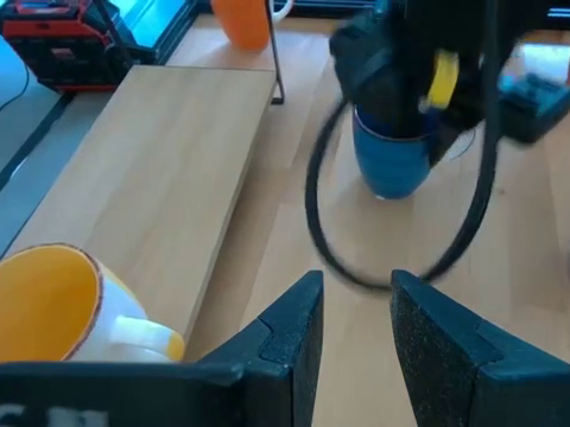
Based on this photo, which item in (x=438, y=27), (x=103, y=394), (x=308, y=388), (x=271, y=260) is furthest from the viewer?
(x=271, y=260)

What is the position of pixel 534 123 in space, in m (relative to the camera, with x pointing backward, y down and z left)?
(-0.216, -0.054, -0.149)

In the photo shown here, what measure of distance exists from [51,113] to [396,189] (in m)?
2.119

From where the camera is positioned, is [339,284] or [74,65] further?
[74,65]

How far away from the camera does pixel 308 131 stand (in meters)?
0.481

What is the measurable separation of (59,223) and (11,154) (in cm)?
183.4

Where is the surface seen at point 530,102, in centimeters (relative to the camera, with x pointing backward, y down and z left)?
(-21.7, -6.7, -14.7)

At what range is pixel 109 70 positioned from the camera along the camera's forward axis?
1.869 m

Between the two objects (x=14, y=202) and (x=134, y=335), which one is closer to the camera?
(x=134, y=335)

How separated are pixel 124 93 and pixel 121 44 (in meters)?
0.108

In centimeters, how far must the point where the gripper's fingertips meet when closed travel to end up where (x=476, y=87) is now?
19.9

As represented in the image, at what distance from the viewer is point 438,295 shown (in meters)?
0.084

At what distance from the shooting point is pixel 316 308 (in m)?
0.083

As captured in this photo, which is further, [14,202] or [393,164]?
[14,202]

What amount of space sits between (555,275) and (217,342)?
0.316 m

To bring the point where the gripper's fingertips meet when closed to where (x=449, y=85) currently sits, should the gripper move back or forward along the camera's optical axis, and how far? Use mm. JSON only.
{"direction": "forward", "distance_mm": 126}

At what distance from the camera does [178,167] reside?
416mm

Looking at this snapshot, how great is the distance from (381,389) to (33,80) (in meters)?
2.526

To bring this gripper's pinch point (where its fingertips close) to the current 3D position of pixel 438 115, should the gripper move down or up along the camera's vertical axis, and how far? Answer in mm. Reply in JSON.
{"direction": "up", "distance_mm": 95}

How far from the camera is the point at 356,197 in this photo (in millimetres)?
414

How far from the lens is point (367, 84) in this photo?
0.240 meters

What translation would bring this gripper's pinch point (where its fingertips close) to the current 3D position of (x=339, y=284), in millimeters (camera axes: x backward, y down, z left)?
(-253, 47, -32)

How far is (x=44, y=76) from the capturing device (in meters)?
1.979

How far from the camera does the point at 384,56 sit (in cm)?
23.0

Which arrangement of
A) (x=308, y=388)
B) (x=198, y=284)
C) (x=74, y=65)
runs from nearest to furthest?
1. (x=308, y=388)
2. (x=198, y=284)
3. (x=74, y=65)

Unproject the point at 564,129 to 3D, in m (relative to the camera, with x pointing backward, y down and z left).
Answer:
(-0.425, -0.100, -0.332)

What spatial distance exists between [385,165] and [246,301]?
183 mm
